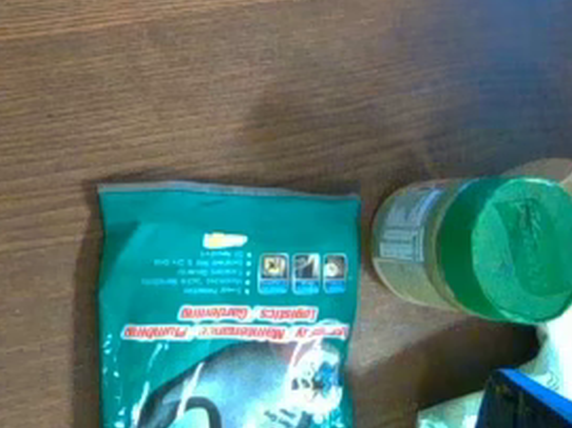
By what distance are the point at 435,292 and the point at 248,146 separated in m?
0.118

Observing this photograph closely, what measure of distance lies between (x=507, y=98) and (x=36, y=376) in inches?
12.43

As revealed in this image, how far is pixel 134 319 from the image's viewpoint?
32.8 centimetres

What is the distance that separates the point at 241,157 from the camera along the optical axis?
369mm

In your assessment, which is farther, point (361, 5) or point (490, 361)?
point (490, 361)

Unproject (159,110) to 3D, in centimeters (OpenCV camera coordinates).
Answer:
(-6.6, -5.4, 34.9)

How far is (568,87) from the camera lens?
0.461 meters

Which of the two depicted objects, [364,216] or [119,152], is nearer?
[119,152]

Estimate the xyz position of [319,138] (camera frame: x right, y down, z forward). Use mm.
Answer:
(17, -42, 388)

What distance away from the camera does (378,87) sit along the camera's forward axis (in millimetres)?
404

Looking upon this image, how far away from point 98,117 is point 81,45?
0.038 meters

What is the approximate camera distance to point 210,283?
0.338 metres

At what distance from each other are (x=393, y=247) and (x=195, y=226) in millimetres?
104

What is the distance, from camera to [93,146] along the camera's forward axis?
1.098 feet

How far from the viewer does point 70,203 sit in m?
0.330

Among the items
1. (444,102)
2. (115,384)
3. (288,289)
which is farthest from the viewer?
(444,102)

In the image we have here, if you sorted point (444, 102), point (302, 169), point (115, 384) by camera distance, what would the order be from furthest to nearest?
point (444, 102), point (302, 169), point (115, 384)

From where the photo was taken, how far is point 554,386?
41.0 cm

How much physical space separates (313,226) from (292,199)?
18 millimetres

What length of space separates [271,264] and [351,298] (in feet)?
0.165

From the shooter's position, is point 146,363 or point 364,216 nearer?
point 146,363

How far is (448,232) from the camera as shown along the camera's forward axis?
33.4 cm

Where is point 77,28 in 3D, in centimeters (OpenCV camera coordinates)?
(-10.5, -9.4, 33.1)
